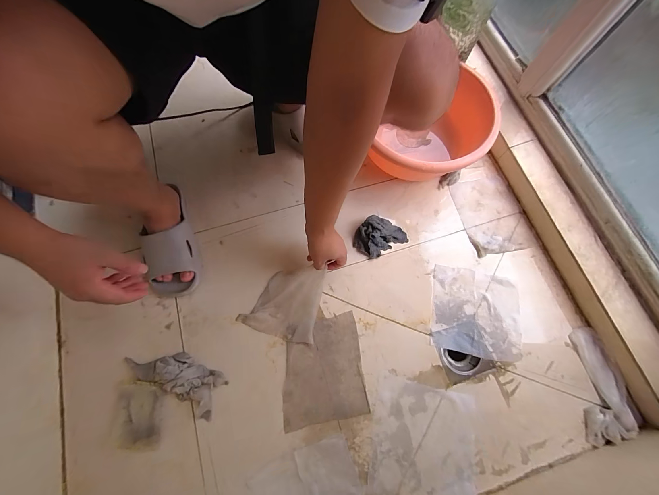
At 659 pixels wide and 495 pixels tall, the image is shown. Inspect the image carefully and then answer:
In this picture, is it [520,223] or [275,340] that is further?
[520,223]

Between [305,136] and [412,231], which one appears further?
[412,231]

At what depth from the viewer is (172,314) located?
1.840 ft

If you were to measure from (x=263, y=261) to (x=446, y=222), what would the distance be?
16.61 inches

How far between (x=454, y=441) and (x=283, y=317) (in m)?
0.389

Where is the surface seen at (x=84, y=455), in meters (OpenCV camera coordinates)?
(-0.434, 0.368, 0.490)

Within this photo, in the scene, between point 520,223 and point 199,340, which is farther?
point 520,223

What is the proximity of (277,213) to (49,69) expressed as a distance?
426 millimetres

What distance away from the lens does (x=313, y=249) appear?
0.495 metres

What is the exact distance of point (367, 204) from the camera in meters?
0.653

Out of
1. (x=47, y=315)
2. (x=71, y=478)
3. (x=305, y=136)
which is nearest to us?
(x=305, y=136)

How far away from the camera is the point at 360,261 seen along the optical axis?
0.607m

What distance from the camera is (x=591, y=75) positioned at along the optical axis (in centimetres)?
57.3

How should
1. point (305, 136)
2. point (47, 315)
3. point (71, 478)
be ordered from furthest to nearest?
1. point (47, 315)
2. point (71, 478)
3. point (305, 136)

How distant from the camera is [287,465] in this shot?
488 millimetres

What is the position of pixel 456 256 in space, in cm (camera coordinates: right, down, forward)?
(28.0, 2.0, 61.3)

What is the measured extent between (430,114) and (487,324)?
0.441 m

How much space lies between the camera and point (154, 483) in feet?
1.555

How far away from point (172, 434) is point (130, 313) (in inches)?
9.69

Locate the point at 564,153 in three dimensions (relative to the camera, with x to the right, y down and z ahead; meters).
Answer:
(0.498, -0.199, 0.587)

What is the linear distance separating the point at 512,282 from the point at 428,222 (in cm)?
21.9

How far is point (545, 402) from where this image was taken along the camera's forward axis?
52.6 centimetres

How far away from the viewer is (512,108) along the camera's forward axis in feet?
2.190
